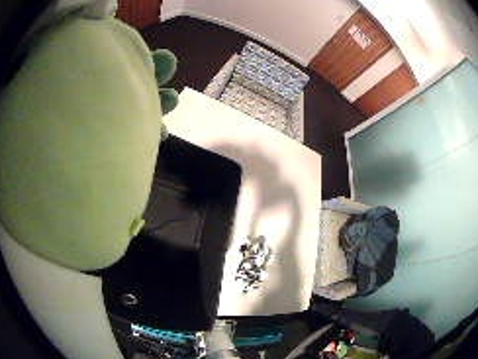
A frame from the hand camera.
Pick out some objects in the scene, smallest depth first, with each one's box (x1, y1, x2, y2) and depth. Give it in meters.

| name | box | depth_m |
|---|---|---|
| patterned armchair | [313, 196, 368, 300] | 0.918 |
| patterned armchair | [204, 41, 310, 141] | 1.244 |

